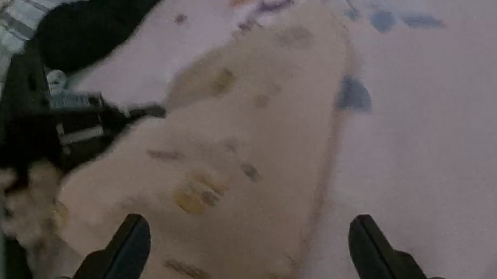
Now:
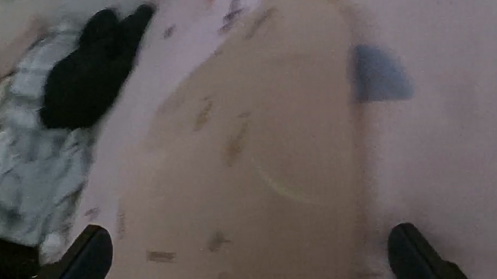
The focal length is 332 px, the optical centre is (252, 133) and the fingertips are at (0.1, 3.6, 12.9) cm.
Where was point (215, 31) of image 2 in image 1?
[229, 33]
